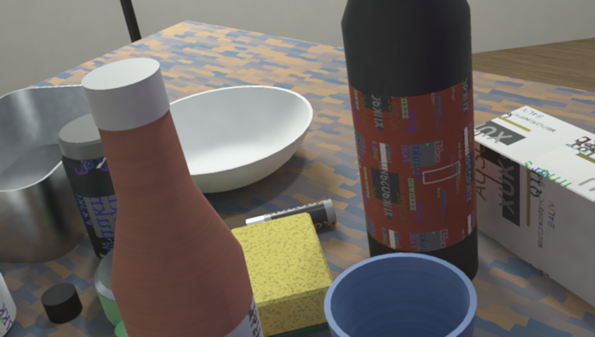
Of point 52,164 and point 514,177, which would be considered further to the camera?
point 52,164

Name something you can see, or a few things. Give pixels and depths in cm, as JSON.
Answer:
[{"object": "cap", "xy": [62, 303], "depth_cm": 50.4}, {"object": "bowl", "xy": [239, 133], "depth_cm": 72.1}, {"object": "bottle", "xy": [164, 217], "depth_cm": 28.2}, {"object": "sponge", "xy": [287, 275], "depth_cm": 46.4}]

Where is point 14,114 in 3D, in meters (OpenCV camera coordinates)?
(-0.304, -0.058, 0.756)

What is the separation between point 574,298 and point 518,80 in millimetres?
350

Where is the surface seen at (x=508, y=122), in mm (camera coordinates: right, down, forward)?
(153, -33, 510)

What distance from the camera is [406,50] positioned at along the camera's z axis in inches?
15.31

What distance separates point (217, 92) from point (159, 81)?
0.468m

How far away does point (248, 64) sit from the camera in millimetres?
917

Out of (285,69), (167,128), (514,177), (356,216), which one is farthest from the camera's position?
(285,69)

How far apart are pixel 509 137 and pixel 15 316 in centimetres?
37.9

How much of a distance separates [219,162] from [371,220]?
251mm

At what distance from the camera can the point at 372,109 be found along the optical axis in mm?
417

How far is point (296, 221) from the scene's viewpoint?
1.698 ft

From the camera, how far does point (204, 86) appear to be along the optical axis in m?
0.872

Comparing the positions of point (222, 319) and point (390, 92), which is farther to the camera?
point (390, 92)

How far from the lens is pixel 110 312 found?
487mm

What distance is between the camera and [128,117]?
0.262 meters

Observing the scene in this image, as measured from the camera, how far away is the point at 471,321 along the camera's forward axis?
0.316m
